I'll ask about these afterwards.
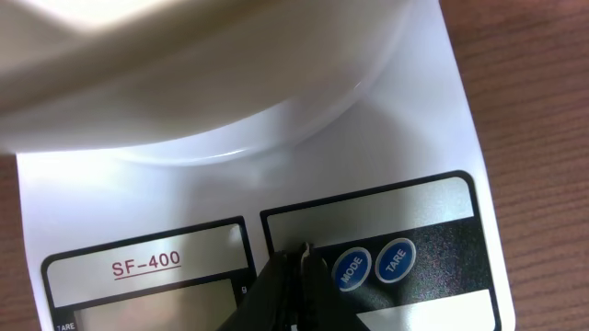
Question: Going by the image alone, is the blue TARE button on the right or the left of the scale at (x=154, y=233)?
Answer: right

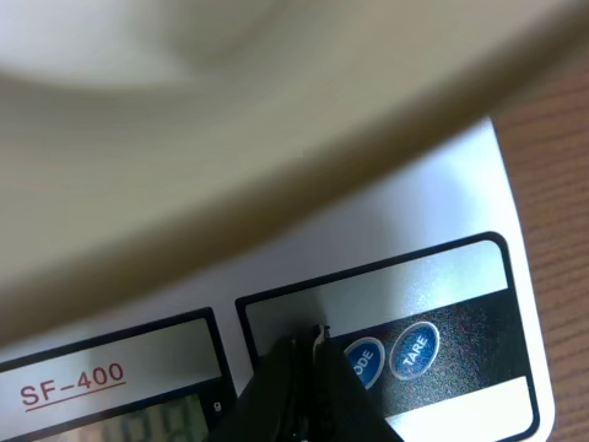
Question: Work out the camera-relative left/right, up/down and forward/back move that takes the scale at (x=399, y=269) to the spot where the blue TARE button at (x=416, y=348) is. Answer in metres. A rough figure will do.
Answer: 0.00 to the right, then 0.02 down, then 0.00 forward

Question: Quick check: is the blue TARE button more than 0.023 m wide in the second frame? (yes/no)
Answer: No

